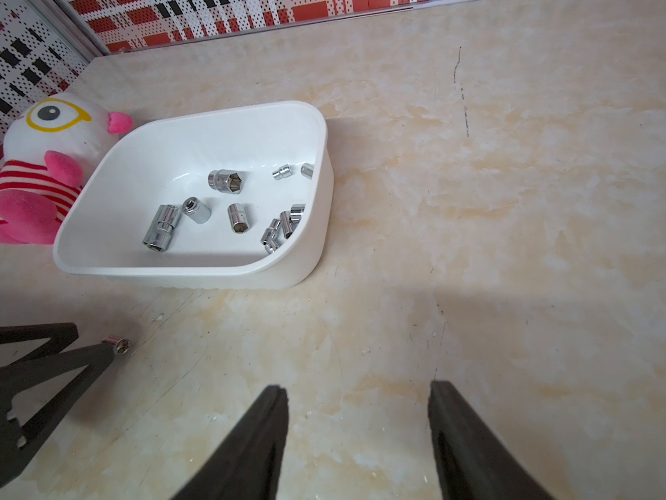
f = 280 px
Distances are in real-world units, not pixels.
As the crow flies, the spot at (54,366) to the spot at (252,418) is 214 millimetres.
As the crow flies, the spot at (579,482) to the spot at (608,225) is 169 millimetres.
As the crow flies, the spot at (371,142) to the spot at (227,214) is 177 millimetres.
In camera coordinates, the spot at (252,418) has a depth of 83 millimetres.
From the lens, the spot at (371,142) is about 309 millimetres away.
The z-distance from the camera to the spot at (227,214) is 320 millimetres.
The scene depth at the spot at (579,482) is 151 millimetres.
